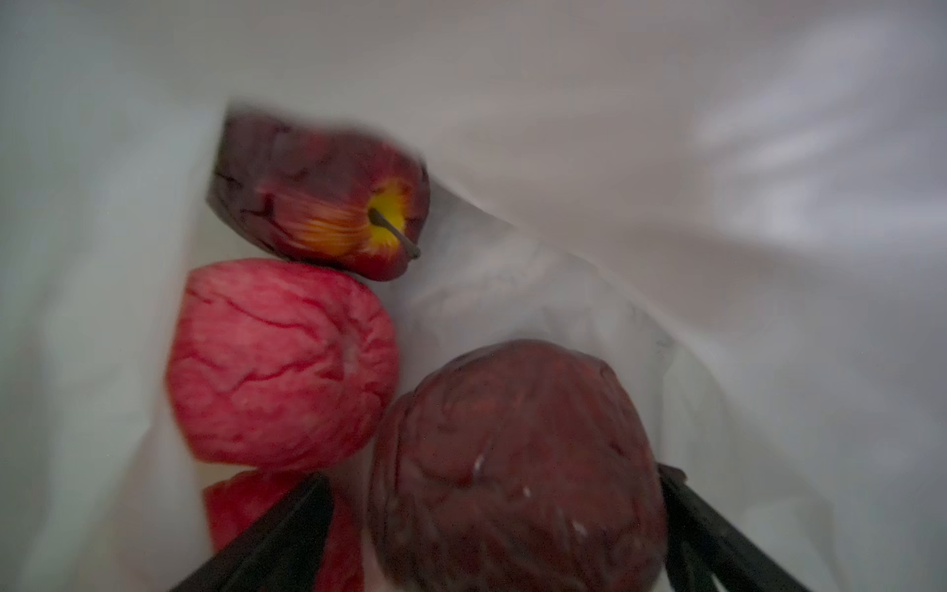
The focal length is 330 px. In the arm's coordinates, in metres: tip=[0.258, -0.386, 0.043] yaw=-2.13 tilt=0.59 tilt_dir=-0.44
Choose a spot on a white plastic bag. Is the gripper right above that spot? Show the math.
White plastic bag: at (665, 154)
Where the gripper would land: (490, 454)
Gap right in the image: about 0.066 m
Gap up in the image: about 0.105 m
Image right, in the arm's axes = (cos(yaw), sin(yaw)) = (cos(-2.13), sin(-2.13)) = (-0.531, -0.848)
Image up, in the arm's axes = (-sin(yaw), cos(yaw)) = (0.848, -0.531)
Move = gap right * image right + gap up * image up = 0.066 * (-0.531, -0.848) + 0.105 * (0.848, -0.531) = (0.054, -0.112) m
New position = tip + move = (0.258, -0.386) + (0.054, -0.112) = (0.312, -0.498) m
Length of the move = sqrt(0.054^2 + (-0.112)^2) = 0.124 m
Lined up (within 0.02 m)? 0.124 >= 0.02, so no
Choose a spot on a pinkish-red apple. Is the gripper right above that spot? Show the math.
Pinkish-red apple: at (281, 364)
Where the gripper would land: (490, 454)
Gap right in the image: about -0.055 m
Gap up in the image: about 0.034 m
Image right, in the arm's axes = (cos(yaw), sin(yaw)) = (cos(-2.13), sin(-2.13)) = (-0.531, -0.848)
Image up, in the arm's axes = (-sin(yaw), cos(yaw)) = (0.848, -0.531)
Move = gap right * image right + gap up * image up = -0.055 * (-0.531, -0.848) + 0.034 * (0.848, -0.531) = (0.058, 0.029) m
New position = tip + move = (0.258, -0.386) + (0.058, 0.029) = (0.316, -0.357) m
Length of the move = sqrt(0.058^2 + 0.029^2) = 0.065 m
Lined up (within 0.02 m)? 0.065 >= 0.02, so no
